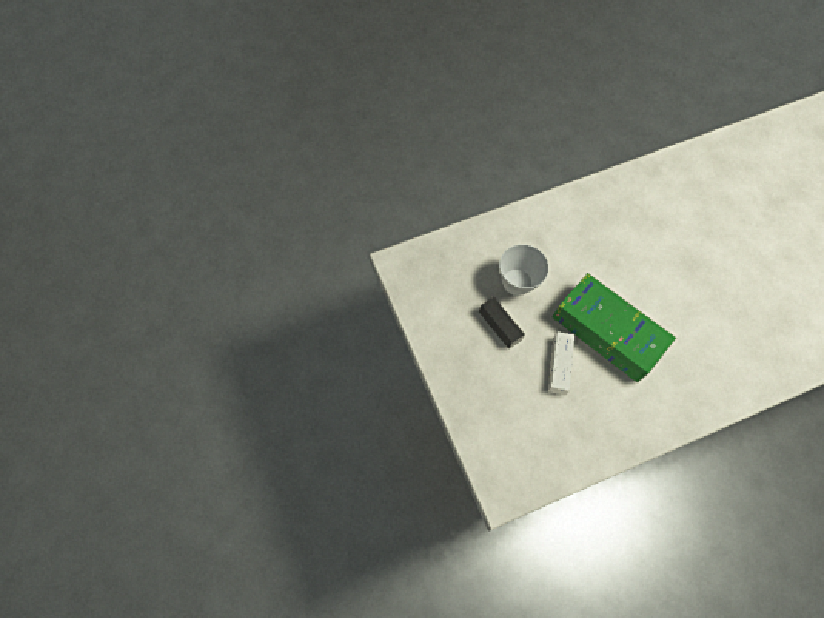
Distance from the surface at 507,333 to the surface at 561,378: 11 cm
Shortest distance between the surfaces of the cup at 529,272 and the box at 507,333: 3 cm
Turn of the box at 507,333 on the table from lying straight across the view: 54 deg
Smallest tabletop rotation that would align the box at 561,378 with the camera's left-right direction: 80 deg
